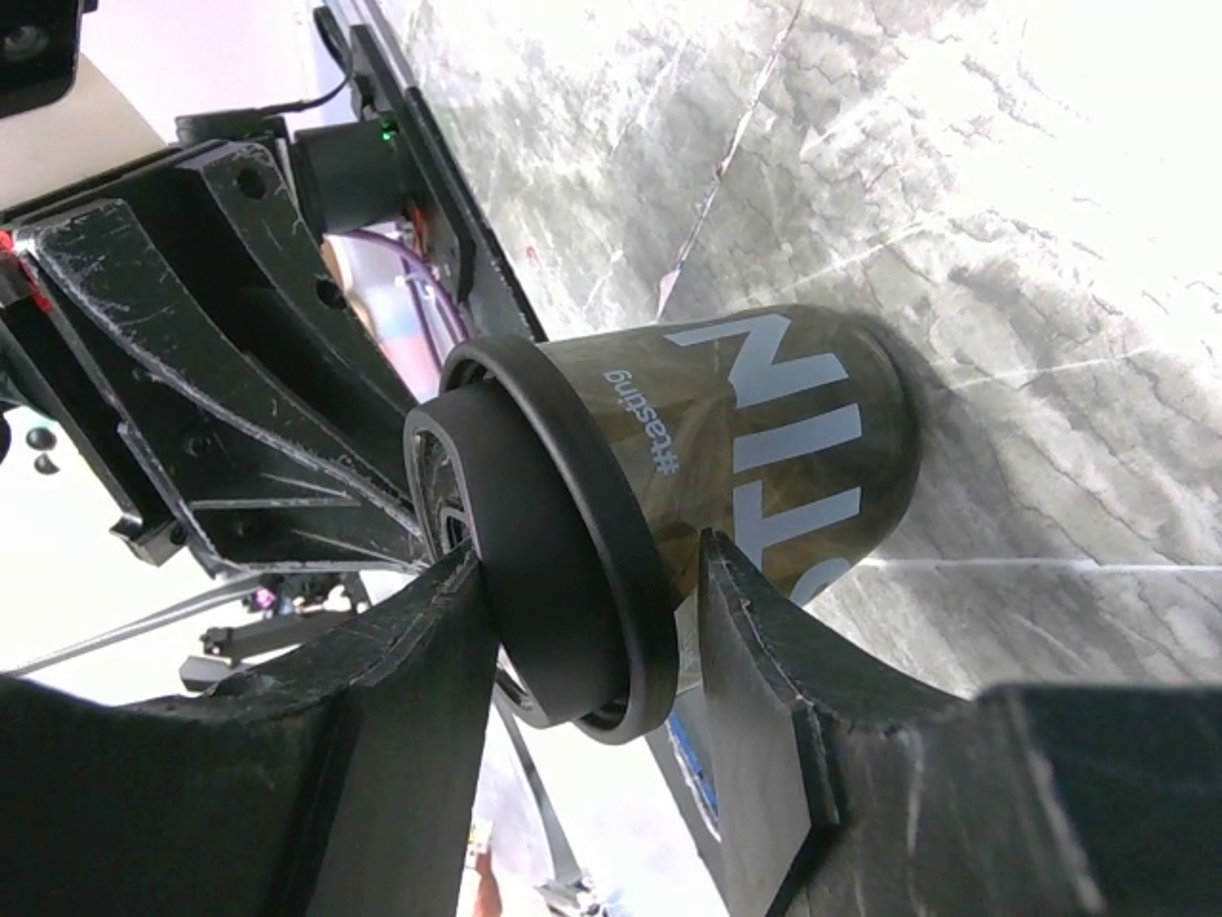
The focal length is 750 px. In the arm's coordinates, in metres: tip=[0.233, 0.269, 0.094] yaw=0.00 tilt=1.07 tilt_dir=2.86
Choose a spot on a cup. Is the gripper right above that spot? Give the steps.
Cup: at (764, 440)
Where the gripper would land: (903, 431)
Gap right in the image ≈ 0.008 m, after correcting for the viewing angle (in raw pixels, the point is left of the landing spot)
Gap up in the image ≈ 0.019 m
Image right, in the arm's axes = (cos(yaw), sin(yaw)) = (cos(0.00), sin(0.00)) = (1.000, 0.000)
Image up, in the arm's axes = (-sin(yaw), cos(yaw)) = (0.000, 1.000)
Move = gap right × image right + gap up × image up = 0.008 × (1.000, 0.000) + 0.019 × (0.000, 1.000) = (0.008, 0.019) m
Target = tip + move = (0.233, 0.269) + (0.008, 0.019) = (0.241, 0.288) m
Length of the move = √(0.008² + 0.019²) = 0.021 m
Lined up (within 0.02 m)? 0.021 ≥ 0.02, so no
